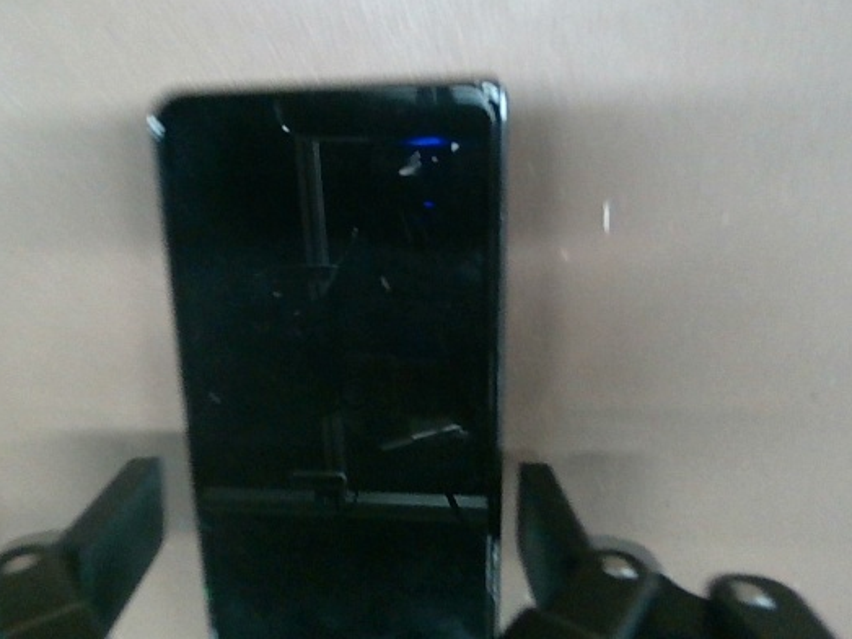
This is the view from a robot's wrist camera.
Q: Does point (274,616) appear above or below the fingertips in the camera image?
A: below
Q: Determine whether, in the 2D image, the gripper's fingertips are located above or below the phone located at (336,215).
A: below
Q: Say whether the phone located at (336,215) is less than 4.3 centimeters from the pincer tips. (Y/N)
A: N
